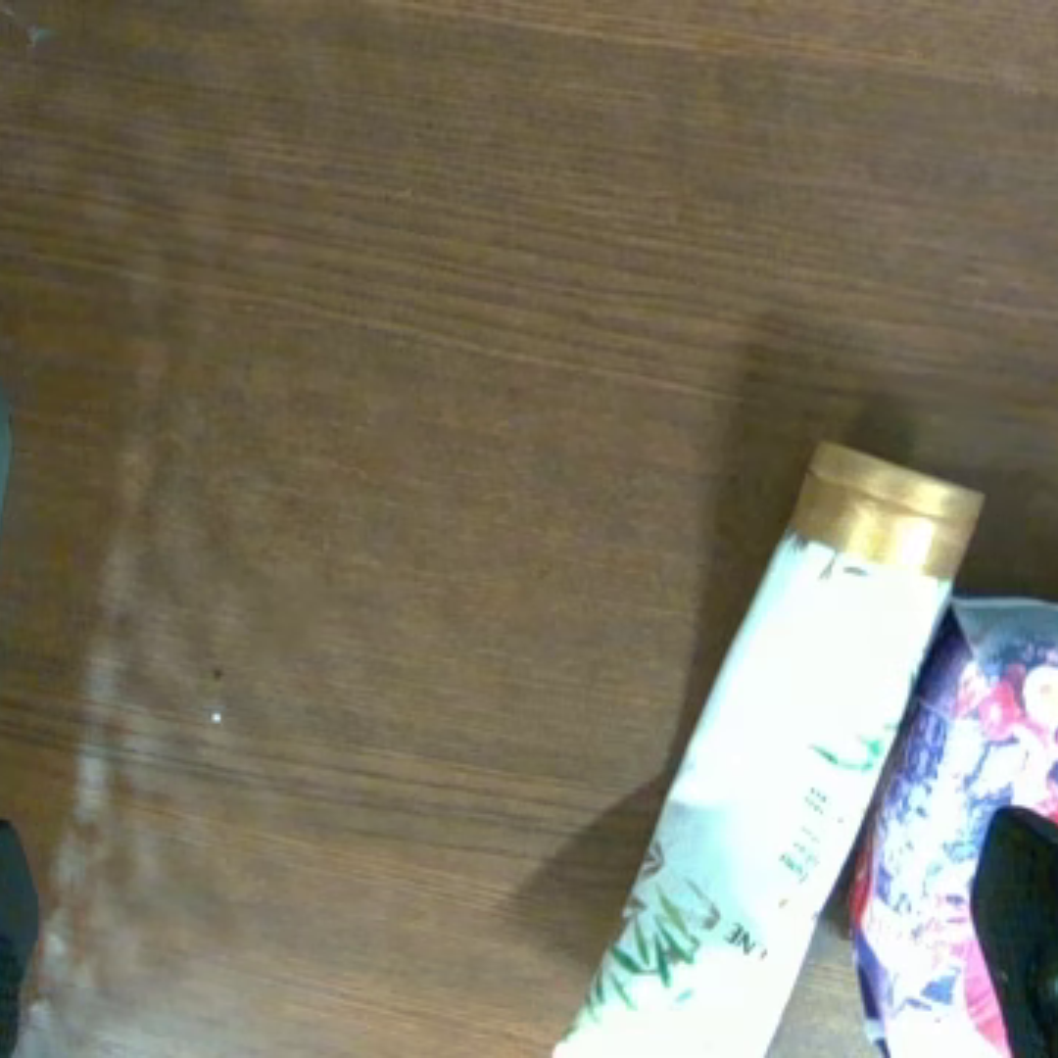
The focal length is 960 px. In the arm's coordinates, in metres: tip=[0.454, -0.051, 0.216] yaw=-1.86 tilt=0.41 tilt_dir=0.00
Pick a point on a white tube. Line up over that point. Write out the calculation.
White tube: pixel (759, 777)
Spot straight below the gripper: (590, 594)
Offset right in the picture ≈ 0.052 m
Offset up in the picture ≈ -0.049 m
Picture right, in the arm's axes = (cos(yaw), sin(yaw)) = (cos(-1.86), sin(-1.86)) = (-0.285, -0.958)
Picture up, in the arm's axes = (-sin(yaw), cos(yaw)) = (0.958, -0.285)
Move = offset right × picture right + offset up × picture up = 0.052 × (-0.285, -0.958) + (-0.049) × (0.958, -0.285) = (-0.062, -0.036) m
Target = tip + move = (0.454, -0.051) + (-0.062, -0.036) = (0.392, -0.087) m
Distance to move = √((-0.062)² + (-0.036)²) = 0.072 m
Lined up before the move (within 0.02 m)? 0.072 ≥ 0.02, so no
